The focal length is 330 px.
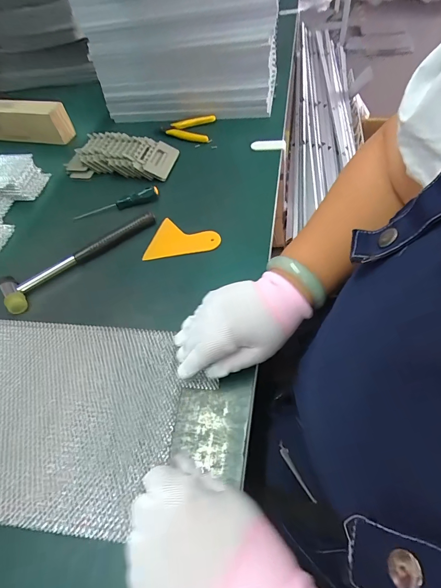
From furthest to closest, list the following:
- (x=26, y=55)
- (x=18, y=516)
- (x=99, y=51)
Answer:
1. (x=26, y=55)
2. (x=99, y=51)
3. (x=18, y=516)

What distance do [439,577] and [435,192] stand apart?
0.617ft

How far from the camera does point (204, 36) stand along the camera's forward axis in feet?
1.812

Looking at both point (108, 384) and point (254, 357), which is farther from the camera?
point (108, 384)

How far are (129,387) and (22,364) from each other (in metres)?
0.138

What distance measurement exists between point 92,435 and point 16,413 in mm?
92

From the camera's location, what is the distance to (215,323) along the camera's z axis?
0.330 metres

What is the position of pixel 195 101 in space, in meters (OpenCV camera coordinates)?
(-0.049, -0.374, 0.635)

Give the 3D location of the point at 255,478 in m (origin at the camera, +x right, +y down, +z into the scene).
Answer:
(0.039, 0.203, 0.362)

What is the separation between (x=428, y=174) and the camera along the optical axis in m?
0.249

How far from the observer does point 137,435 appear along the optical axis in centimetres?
32.9

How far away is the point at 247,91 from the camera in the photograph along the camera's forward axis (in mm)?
614

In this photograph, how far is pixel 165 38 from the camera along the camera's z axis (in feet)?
1.851

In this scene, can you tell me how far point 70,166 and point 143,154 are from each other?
0.145 meters

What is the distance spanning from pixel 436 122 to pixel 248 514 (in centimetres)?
30.4

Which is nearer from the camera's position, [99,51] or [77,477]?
[77,477]

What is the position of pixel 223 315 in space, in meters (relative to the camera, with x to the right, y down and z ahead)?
(0.003, 0.021, 0.331)

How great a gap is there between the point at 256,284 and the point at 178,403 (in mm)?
149

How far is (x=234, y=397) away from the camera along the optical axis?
1.120 ft

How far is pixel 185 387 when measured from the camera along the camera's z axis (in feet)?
1.156

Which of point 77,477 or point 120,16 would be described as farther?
point 120,16

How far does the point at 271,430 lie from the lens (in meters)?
0.376

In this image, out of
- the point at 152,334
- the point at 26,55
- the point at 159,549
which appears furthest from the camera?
the point at 26,55
